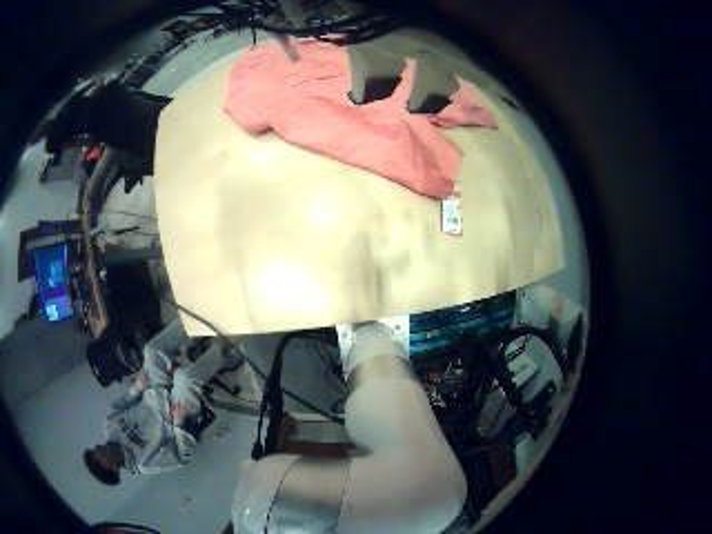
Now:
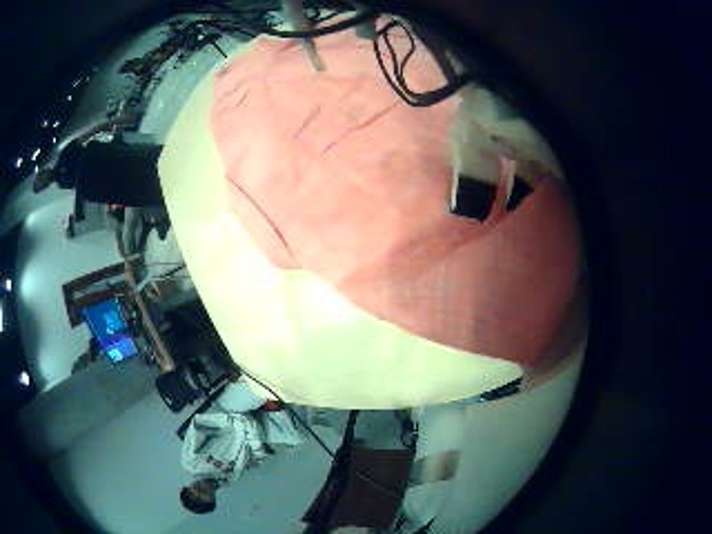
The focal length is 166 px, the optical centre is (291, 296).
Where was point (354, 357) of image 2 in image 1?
[286, 264]
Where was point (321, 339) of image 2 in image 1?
[260, 248]
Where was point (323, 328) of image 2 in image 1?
[264, 236]
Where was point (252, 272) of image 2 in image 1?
[216, 193]
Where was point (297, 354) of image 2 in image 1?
[236, 268]
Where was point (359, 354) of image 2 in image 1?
[290, 261]
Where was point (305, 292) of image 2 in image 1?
[255, 206]
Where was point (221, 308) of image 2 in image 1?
[176, 231]
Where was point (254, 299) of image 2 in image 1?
[211, 216]
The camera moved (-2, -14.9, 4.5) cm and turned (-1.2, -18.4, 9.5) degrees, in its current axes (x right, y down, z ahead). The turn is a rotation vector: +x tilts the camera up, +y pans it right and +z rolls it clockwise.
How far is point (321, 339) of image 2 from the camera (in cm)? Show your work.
Match in image 1: (260, 248)
Lens distortion: small
With the camera's turn undone = (260, 248) rotated by (1.2, 18.4, -9.5) degrees = (306, 246)
Shift in y = 246 − 339 = -93 px
Pixels from centre = 246 − 296 = -50 px
Depth = (focal length × move down − pixels from centre × move ahead) ÷ shift = (166 × (-14.9) − (-50) × 4.5) ÷ (-93) = (-2473.4 − (-225)) ÷ (-93) = -2248.4 ÷ (-93) = 24.2 cm
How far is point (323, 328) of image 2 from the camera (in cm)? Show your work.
Match in image 1: (264, 236)
Lens distortion: small
With the camera's turn undone = (264, 236) rotated by (1.2, 18.4, -9.5) degrees = (308, 233)
Shift in y = 233 − 328 = -95 px
Pixels from centre = 233 − 296 = -63 px
Depth = (focal length × move down − pixels from centre × move ahead) ÷ shift = (166 × (-14.9) − (-63) × 4.5) ÷ (-95) = (-2473.4 − (-283.5)) ÷ (-95) = -2189.9 ÷ (-95) = 23.1 cm
